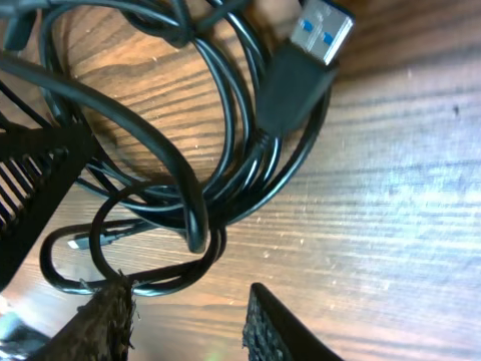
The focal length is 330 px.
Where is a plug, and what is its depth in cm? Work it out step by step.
Position in the image: (303, 65)
Opposite edges: (274, 53), (330, 85)
Size in pixels = √((330 − 274)² + (85 − 53)²) = 64 px
Actual size ≈ 1.7 cm
Depth = focal length × actual size ÷ size in pixels = 330 × 1.7 ÷ 64 = 8.8 cm
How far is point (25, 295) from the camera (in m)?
0.56
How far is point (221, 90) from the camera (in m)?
0.12
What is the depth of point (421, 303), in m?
0.14
